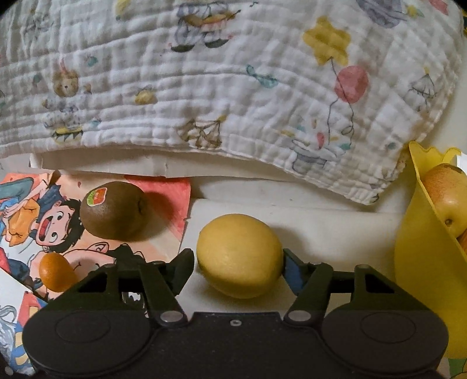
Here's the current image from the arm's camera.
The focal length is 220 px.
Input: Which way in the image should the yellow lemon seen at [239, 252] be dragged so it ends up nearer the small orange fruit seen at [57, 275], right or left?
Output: left
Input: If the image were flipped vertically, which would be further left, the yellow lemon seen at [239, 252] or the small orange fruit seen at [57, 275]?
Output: the small orange fruit
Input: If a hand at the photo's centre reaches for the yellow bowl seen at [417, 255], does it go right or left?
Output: right
